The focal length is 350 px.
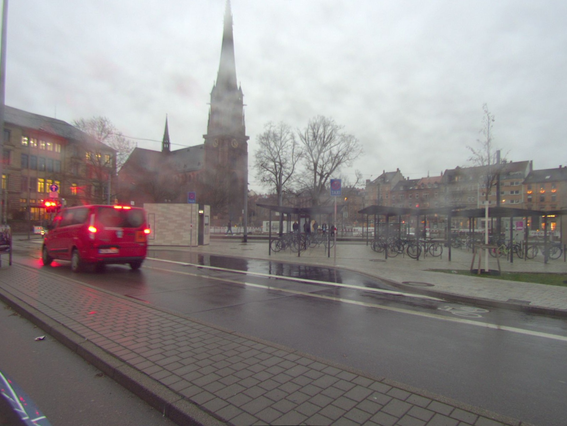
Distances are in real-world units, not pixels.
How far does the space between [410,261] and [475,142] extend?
6.34m

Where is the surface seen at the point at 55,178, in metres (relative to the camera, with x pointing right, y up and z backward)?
(-40.29, 5.91, -63.13)

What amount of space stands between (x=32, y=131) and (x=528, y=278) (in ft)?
282

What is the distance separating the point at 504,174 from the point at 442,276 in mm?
4157

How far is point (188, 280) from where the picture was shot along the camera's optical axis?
2311 centimetres

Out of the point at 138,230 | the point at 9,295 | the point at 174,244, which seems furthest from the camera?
the point at 174,244

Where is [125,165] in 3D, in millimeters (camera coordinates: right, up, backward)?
(-29700, 8732, -67087)

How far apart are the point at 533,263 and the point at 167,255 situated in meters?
20.4

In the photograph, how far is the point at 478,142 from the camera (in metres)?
12.7

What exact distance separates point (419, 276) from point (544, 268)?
7259mm

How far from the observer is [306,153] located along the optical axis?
204ft

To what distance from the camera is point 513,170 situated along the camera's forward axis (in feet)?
38.7

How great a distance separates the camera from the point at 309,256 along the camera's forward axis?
18.3 m

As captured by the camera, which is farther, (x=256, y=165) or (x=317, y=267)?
(x=256, y=165)

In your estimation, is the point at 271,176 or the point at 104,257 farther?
the point at 271,176

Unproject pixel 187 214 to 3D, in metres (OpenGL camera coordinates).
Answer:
(-6.27, -0.07, -23.40)

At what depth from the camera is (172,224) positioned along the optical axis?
23.5 metres

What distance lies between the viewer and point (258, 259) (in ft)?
51.1

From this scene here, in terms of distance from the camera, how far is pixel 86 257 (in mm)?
9867

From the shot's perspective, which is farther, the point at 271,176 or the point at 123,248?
the point at 271,176

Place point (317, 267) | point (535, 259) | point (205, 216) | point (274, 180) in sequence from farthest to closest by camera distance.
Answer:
point (274, 180) > point (205, 216) > point (535, 259) > point (317, 267)

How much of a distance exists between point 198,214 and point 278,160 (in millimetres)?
45060

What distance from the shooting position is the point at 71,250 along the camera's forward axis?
10.7 m
